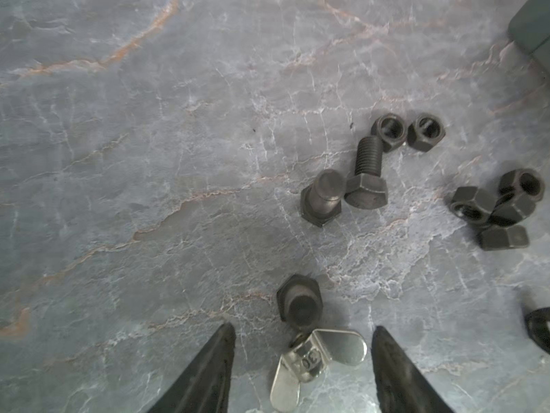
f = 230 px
foreground pick, the spot at pixel 328,210 vs the spot at pixel 60,105 - the spot at pixel 328,210
the spot at pixel 107,168 camera distance - 6.2 inches
real distance the spot at pixel 99,314 to the spot at pixel 67,154 - 3.7 inches
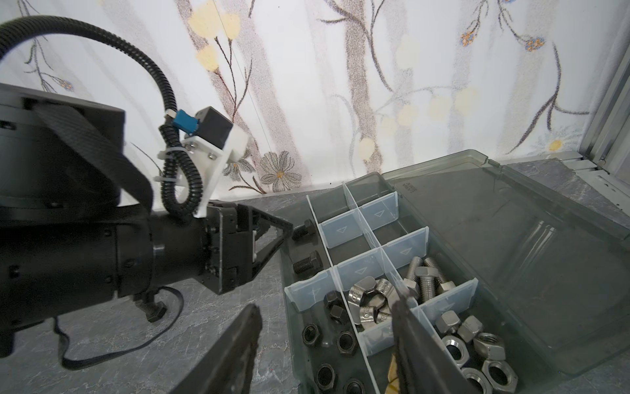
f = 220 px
foreground pick, the spot at pixel 199,208 vs the spot at pixel 274,61 - the spot at pixel 199,208
the spot at pixel 243,354 camera distance - 3.1 inches
real distance the spot at pixel 322,272 to the spot at pixel 199,208 - 5.7 inches
